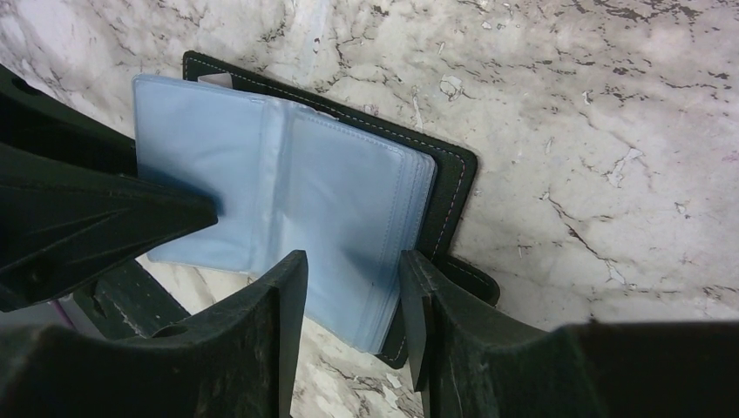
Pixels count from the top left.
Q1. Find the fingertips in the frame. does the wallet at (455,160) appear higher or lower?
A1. higher

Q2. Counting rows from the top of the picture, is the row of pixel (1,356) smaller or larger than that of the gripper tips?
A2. larger

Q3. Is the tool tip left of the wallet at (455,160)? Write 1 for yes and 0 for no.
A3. 1

